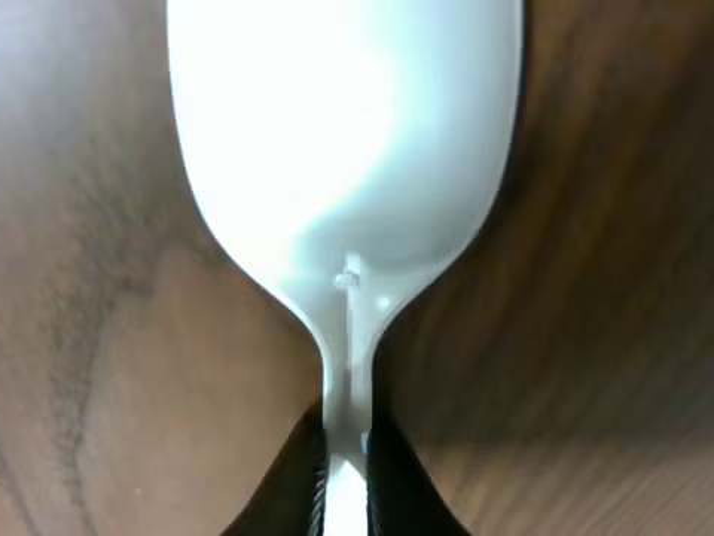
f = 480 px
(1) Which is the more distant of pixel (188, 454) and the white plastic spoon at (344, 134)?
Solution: pixel (188, 454)
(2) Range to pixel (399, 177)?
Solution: 5.9cm
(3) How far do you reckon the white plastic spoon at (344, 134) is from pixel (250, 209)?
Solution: 1.5cm
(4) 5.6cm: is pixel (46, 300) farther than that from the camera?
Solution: yes
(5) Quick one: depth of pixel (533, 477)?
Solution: 11.1cm
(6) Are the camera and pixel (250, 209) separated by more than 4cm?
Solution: yes
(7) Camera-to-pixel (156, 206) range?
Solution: 6.1cm
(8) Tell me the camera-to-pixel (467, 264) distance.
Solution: 6.9cm
